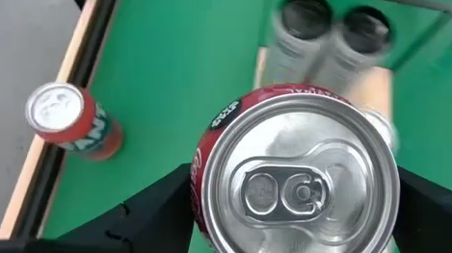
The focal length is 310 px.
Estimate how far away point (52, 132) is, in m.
0.303
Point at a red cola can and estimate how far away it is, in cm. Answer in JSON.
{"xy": [68, 118], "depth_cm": 30.9}
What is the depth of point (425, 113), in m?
0.498
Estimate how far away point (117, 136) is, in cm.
40.2
